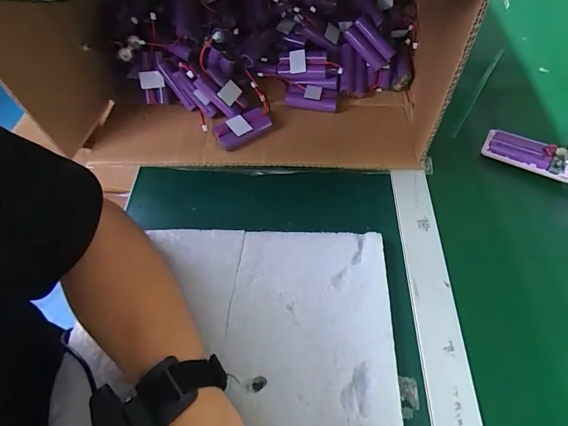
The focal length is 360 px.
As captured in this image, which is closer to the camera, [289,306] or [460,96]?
[289,306]

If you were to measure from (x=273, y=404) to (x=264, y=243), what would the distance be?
142 millimetres

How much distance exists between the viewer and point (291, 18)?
1.593 feet

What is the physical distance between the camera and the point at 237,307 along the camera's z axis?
34.2 cm

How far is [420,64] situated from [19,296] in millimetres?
489

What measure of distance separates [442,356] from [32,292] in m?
0.36

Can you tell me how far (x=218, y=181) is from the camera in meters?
0.43

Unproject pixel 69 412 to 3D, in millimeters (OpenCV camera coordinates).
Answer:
(-163, 152, 302)

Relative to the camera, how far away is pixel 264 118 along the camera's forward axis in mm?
446

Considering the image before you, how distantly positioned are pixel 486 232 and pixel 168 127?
0.45 m

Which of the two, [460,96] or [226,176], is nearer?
[226,176]

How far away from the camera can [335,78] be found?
1.515ft

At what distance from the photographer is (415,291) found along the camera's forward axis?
1.140ft

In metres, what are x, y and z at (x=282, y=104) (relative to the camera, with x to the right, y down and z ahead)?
(-0.001, -0.148, 0.483)

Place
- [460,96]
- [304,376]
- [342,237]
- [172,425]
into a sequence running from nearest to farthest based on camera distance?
[172,425] → [304,376] → [342,237] → [460,96]

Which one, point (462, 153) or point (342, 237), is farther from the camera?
point (462, 153)

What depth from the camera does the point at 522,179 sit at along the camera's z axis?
434mm

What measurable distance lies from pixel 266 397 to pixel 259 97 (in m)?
0.34

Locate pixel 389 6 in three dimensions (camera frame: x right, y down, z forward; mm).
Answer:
(142, -278, 461)

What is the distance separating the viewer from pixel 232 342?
0.33m

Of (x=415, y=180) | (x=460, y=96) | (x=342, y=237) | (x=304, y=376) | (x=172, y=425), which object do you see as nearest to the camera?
(x=172, y=425)

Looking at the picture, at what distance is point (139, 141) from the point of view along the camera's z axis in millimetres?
460

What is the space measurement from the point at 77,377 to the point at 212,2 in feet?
1.40
